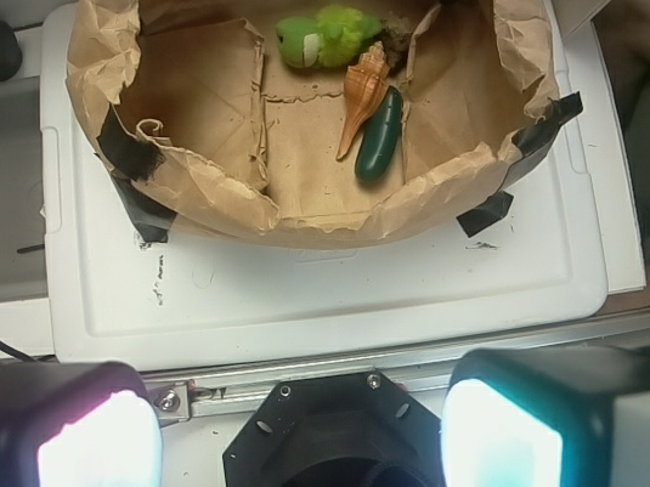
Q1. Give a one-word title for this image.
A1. Assortment

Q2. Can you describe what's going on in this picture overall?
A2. An open brown paper bag, held down with black tape, sits on a white plastic lid or bin. Inside it are a bright green toy that looks like a bird, an orange-brown spiral shell and a smooth dark green object shaped like a cucumber. Two dark gripper parts with brightly lit faces show at the bottom of the view.

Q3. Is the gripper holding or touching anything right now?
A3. No, the gripper is open and there is nothing between its fingers.

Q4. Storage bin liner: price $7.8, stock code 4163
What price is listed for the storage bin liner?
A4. It is $7.8.

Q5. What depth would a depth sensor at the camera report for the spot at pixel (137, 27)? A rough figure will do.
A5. ~8 inches

